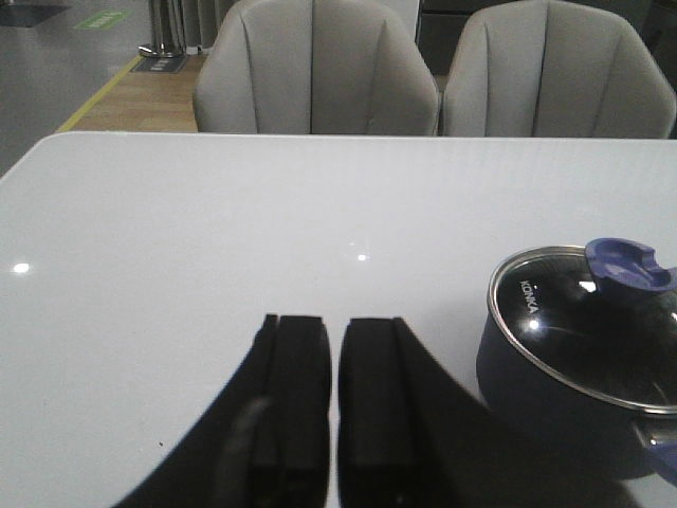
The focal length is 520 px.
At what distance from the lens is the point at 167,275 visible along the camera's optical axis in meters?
0.544

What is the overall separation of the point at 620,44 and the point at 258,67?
74.7 cm

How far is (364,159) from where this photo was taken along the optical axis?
2.619 feet

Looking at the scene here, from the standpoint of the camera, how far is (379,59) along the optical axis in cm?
106.7

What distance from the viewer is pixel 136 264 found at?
558mm

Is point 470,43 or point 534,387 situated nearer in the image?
point 534,387

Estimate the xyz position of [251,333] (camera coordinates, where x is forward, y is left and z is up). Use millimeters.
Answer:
(479, 81, -95)

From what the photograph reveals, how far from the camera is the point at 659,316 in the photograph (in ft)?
1.209

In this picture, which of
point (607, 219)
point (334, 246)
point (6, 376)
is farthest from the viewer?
point (607, 219)

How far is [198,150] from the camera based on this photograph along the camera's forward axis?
2.606ft

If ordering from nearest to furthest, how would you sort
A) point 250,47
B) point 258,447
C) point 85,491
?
point 258,447, point 85,491, point 250,47

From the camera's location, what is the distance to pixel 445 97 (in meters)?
1.040

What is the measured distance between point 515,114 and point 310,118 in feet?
1.487

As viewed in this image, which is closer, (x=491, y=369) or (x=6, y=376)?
(x=491, y=369)

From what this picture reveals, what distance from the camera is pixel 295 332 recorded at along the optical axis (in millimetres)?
104

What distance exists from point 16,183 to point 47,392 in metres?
0.376

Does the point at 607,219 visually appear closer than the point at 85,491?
No

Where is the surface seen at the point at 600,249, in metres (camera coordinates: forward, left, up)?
(0.377, -0.188, -0.013)

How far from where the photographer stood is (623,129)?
43.03 inches

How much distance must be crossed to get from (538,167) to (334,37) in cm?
52.1

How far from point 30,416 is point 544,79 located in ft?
3.655

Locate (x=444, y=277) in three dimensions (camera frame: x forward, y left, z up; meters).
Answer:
(0.558, -0.113, -0.051)

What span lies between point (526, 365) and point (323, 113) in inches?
34.27
